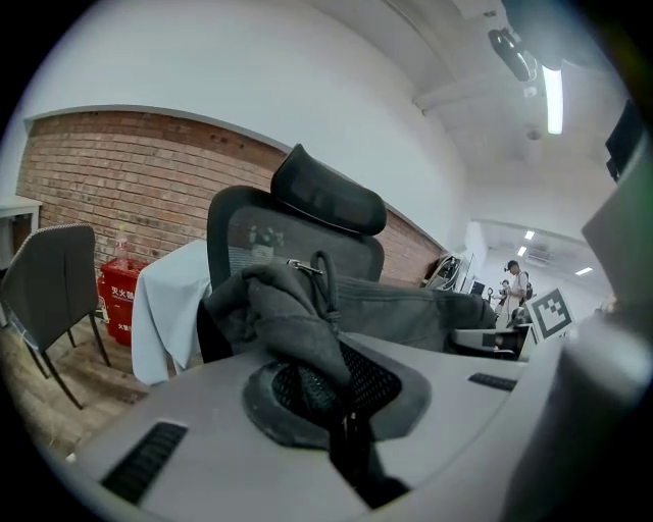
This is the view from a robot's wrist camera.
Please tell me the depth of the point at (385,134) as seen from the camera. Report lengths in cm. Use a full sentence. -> The point at (385,134) sits 103.1 centimetres from the camera.
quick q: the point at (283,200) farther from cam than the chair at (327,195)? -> no
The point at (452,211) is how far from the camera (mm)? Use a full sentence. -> The camera is separated from the point at (452,211) by 1933 millimetres.
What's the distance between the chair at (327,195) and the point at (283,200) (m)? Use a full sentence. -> As the crow flies, the chair at (327,195) to the point at (283,200) is 0.112 metres.
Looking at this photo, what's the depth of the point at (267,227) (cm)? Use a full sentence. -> Seen from the camera, the point at (267,227) lies at a depth of 28.9 centimetres.
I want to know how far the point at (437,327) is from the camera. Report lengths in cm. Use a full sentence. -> The camera is separated from the point at (437,327) by 21.1 centimetres.
